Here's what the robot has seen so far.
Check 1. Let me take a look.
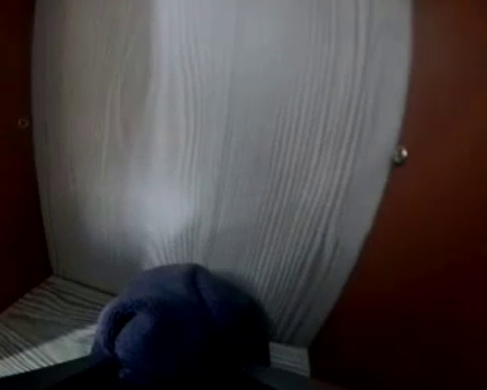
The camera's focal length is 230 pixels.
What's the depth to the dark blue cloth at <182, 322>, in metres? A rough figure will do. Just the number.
0.08

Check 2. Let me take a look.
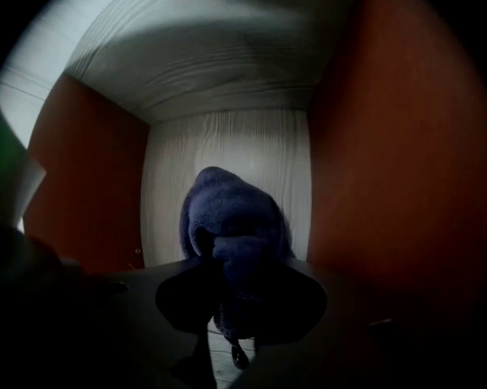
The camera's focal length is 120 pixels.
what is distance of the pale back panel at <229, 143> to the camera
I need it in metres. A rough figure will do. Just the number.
0.12

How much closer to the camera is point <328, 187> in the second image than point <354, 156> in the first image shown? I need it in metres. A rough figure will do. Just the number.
0.03

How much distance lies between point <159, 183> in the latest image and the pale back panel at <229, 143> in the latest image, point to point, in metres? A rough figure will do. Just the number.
0.09

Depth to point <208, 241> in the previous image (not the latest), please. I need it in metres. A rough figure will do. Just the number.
0.12

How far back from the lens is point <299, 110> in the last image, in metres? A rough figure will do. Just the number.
0.11

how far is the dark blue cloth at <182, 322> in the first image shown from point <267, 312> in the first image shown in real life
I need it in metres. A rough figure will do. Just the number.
0.07

